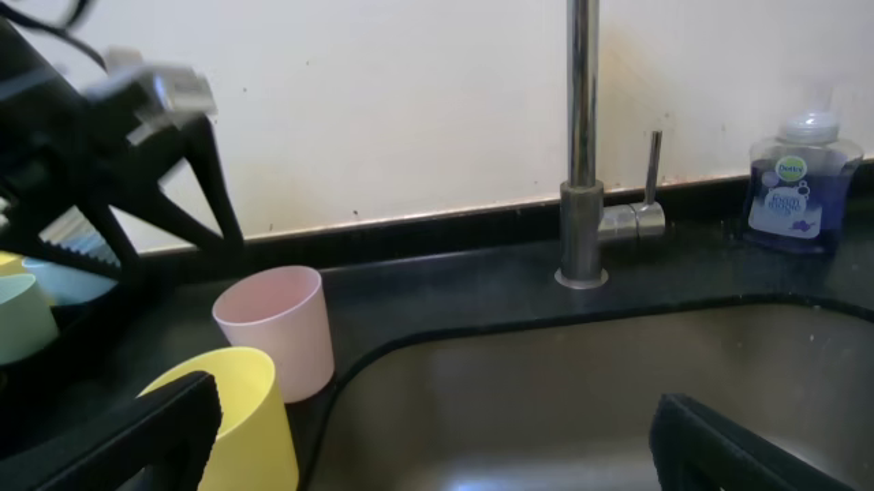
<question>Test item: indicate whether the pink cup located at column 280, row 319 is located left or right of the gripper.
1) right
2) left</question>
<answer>2)</answer>
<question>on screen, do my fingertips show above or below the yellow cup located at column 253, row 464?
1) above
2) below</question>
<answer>1)</answer>
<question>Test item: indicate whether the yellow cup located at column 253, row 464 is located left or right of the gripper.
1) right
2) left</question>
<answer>2)</answer>
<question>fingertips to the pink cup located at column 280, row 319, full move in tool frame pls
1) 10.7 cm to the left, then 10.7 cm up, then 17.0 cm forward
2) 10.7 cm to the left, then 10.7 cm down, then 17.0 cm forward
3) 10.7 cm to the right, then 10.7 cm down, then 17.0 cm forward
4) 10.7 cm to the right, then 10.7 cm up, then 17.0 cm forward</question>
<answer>2)</answer>
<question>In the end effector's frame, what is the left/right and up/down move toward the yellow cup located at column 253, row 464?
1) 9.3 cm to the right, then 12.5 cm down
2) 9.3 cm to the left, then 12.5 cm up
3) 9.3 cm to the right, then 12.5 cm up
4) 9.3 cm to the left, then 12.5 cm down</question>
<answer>4)</answer>
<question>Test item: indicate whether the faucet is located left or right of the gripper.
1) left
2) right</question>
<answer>2)</answer>
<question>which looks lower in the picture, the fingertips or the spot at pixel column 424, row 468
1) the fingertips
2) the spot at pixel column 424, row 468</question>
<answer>2)</answer>
